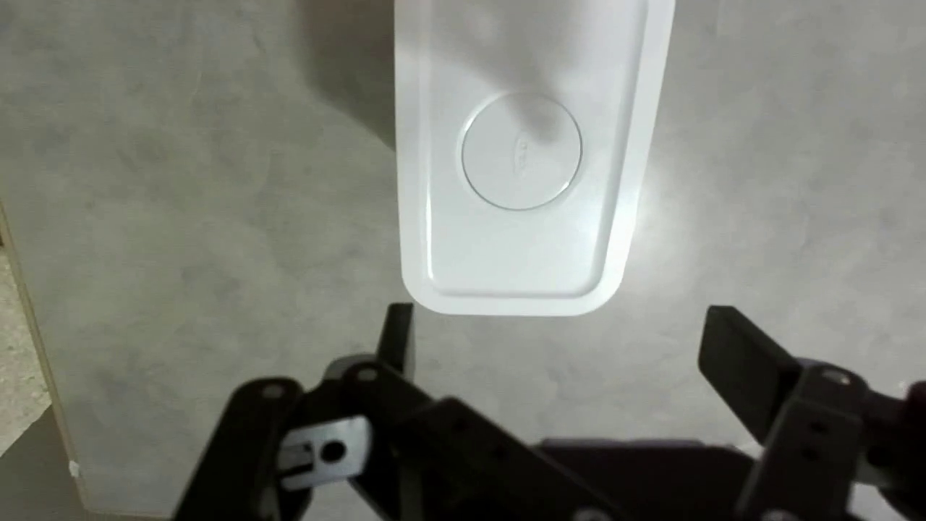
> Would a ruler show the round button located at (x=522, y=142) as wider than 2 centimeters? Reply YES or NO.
YES.
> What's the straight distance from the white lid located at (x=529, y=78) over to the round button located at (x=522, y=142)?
2.5 centimeters.
